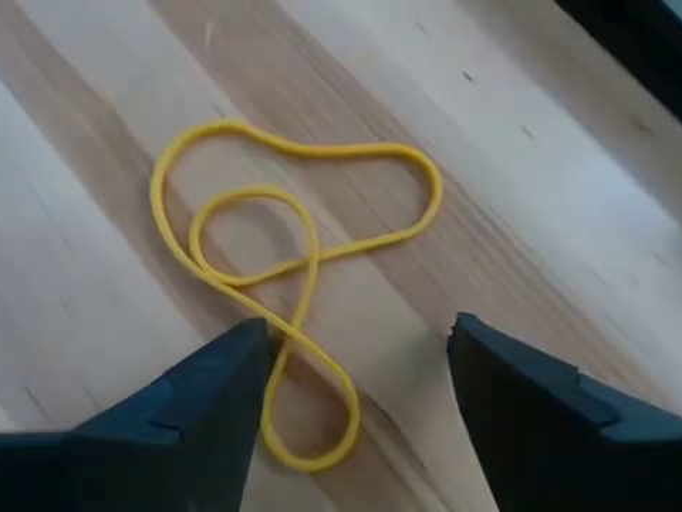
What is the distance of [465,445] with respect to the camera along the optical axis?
110mm

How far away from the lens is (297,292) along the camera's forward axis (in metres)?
0.112

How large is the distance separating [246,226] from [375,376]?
0.048m

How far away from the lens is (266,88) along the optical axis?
0.122 m

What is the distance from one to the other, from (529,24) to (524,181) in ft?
0.164

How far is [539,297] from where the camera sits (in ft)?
0.396

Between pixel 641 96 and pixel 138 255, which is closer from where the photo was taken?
pixel 138 255

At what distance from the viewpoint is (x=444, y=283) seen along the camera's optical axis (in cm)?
11.8

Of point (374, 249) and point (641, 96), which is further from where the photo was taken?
point (641, 96)

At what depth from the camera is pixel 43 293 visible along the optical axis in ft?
0.339

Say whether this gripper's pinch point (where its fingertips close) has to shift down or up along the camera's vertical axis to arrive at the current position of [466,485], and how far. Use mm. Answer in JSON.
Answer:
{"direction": "down", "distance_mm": 35}

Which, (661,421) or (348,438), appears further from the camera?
(348,438)

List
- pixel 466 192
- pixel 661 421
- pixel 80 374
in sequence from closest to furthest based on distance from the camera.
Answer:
pixel 661 421, pixel 80 374, pixel 466 192

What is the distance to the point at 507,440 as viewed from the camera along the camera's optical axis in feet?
0.260

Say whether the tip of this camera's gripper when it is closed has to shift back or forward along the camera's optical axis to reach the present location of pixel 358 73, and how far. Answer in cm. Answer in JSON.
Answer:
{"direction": "forward", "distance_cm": 1.8}

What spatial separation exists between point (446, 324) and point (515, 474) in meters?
0.043

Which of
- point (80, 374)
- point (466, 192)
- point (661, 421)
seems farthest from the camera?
point (466, 192)

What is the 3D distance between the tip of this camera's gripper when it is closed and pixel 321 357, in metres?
0.011

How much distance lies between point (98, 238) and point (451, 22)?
0.374ft

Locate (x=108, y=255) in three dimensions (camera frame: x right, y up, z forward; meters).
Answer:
(-0.056, 0.000, 0.107)

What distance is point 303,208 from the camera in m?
0.116

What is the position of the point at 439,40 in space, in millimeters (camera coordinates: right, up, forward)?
(28, 62, 133)

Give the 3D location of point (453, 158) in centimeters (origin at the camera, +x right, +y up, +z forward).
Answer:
(3.0, 2.6, 12.6)

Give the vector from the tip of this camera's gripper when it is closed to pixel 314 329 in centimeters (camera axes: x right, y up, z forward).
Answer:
(-1.1, 0.1, 0.1)

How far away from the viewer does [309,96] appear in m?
0.124

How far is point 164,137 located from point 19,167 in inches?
1.40

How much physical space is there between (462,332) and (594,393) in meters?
0.030
